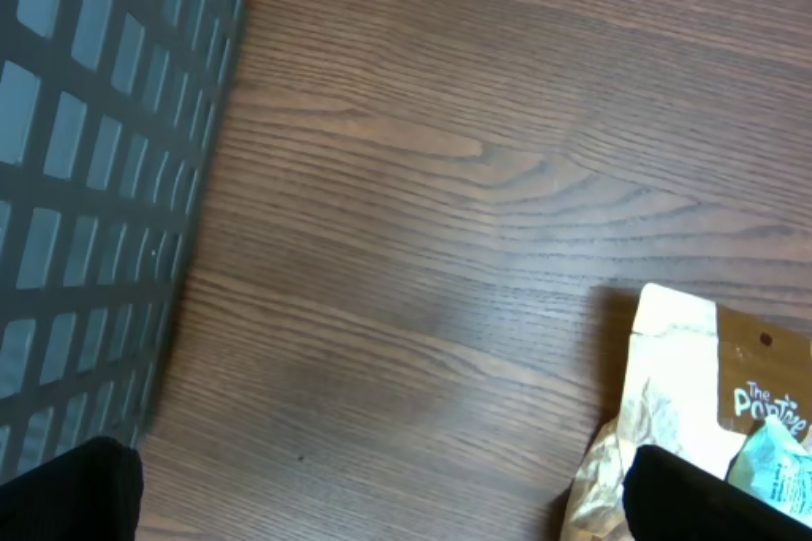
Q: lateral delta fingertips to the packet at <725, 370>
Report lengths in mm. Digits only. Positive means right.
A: 176
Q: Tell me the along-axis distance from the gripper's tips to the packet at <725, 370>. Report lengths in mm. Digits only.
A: 141
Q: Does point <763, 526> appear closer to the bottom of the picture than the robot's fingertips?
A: yes
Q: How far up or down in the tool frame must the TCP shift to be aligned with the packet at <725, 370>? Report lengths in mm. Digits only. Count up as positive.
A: -79
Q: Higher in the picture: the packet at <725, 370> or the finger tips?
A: the packet at <725, 370>
